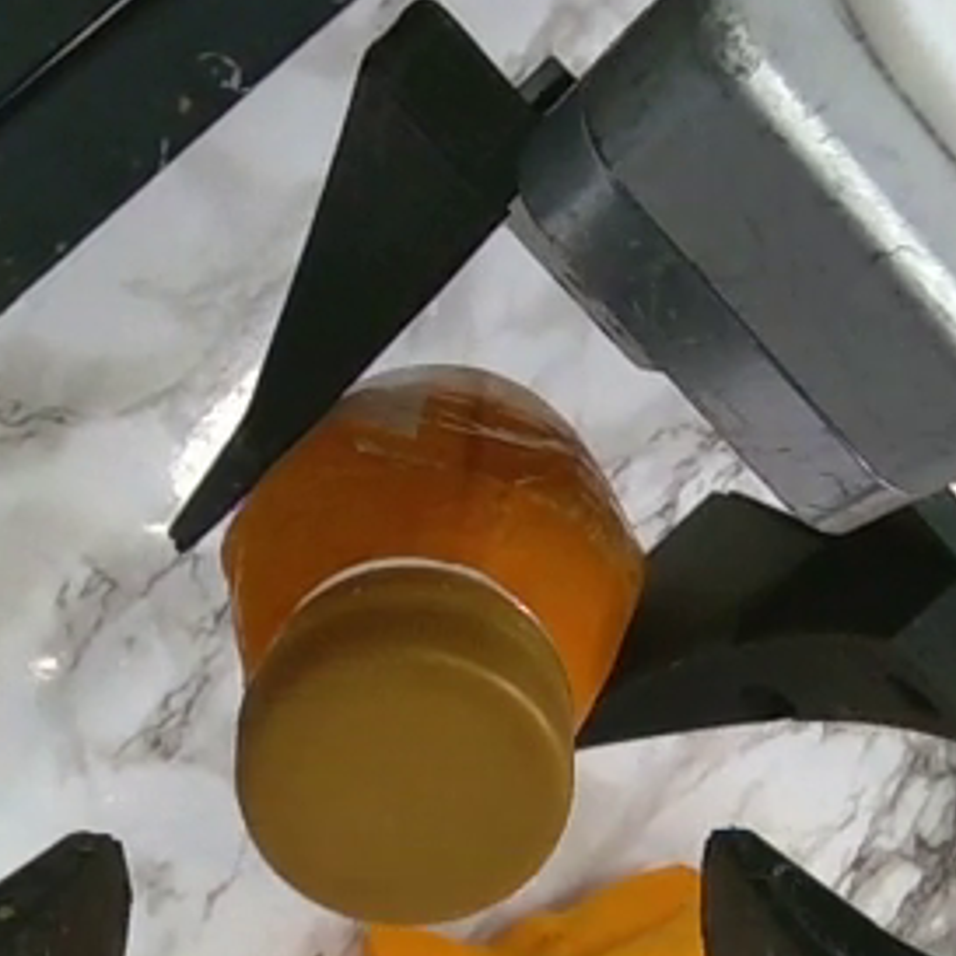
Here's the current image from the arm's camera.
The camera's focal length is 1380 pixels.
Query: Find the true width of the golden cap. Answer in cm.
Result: roughly 3.8cm
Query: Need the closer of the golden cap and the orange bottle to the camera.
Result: The golden cap is in front.
